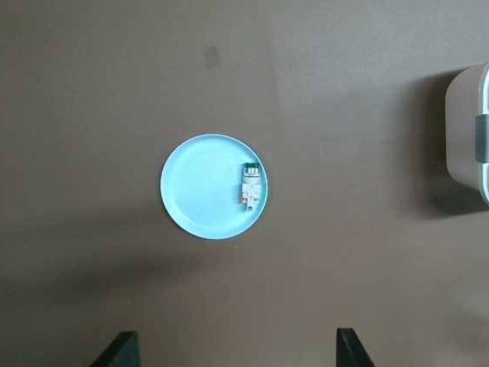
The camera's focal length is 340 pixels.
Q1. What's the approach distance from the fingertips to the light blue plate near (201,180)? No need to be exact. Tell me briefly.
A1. 43 cm ahead.

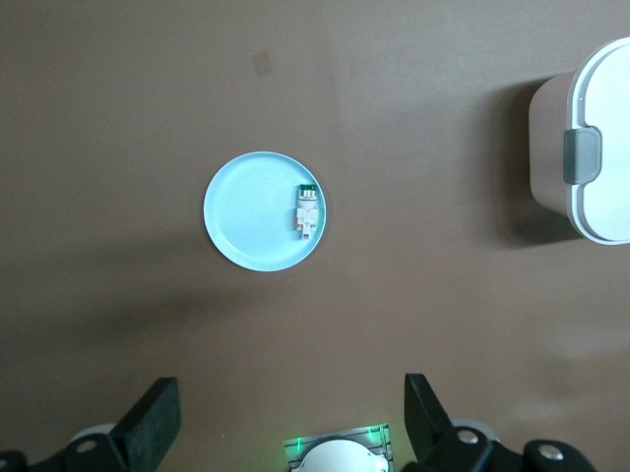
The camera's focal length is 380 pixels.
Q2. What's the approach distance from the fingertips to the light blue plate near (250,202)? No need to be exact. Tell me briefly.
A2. 43 cm ahead.

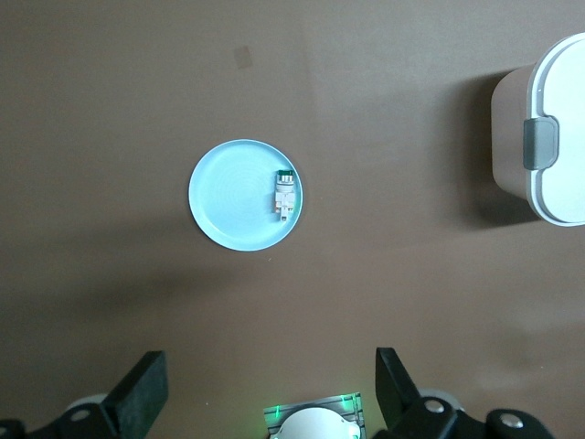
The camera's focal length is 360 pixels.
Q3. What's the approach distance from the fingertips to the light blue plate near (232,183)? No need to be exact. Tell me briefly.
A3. 43 cm ahead.

